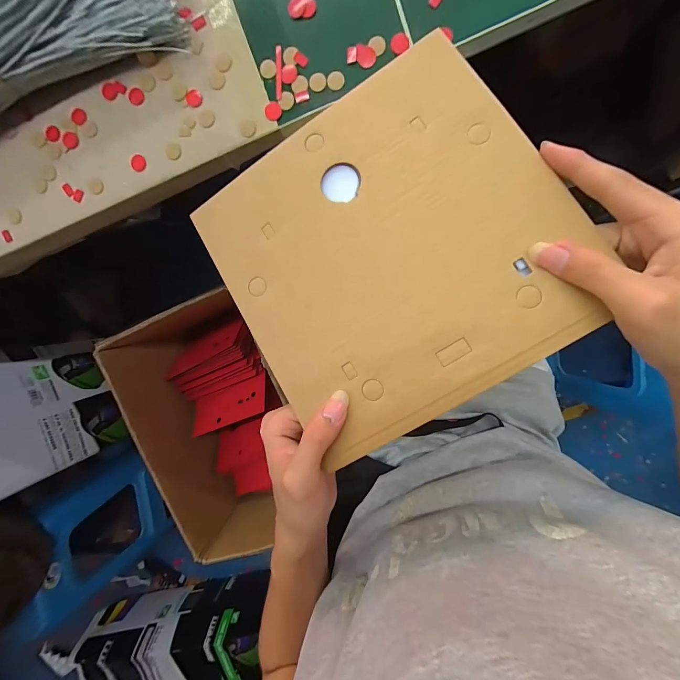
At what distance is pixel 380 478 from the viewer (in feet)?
1.17

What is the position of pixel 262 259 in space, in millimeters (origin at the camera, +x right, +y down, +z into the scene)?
(-56, -58, 221)

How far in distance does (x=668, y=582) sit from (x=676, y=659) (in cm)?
3.9

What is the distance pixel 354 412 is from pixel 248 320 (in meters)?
0.10

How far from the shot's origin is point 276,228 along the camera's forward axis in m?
0.22

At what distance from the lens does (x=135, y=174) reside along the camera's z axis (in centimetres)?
27.0

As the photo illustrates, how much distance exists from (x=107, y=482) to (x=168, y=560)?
1.885ft

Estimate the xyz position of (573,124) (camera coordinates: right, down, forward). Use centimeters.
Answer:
(56.3, -51.8, 73.9)

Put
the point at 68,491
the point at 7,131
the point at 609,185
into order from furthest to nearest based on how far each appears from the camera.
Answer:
the point at 68,491, the point at 7,131, the point at 609,185

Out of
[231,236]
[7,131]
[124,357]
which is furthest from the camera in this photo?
[124,357]

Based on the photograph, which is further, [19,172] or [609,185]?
[19,172]

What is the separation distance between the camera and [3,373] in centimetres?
55.9

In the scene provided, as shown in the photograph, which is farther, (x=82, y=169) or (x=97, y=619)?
(x=97, y=619)

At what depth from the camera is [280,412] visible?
220 millimetres

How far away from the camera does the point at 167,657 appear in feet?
3.53

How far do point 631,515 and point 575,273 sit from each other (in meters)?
0.18

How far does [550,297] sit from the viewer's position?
0.595ft

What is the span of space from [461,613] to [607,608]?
0.07 m

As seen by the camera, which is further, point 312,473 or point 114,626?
point 114,626

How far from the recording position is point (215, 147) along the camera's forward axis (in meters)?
0.26

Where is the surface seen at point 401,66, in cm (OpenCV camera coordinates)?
(4.1, -18.5, 20.7)

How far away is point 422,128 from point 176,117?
0.21m

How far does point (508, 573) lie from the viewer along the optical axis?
0.19 metres
